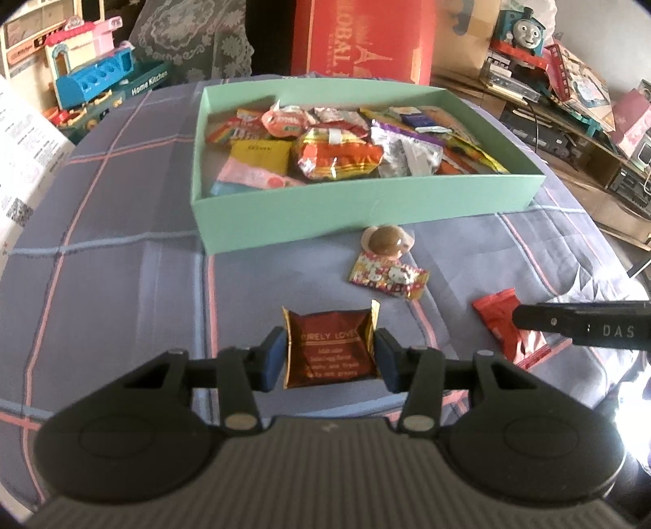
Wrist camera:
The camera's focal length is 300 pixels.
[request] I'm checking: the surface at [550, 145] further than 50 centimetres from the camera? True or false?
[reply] True.
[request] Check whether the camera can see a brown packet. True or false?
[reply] True.
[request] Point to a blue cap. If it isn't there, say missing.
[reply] missing
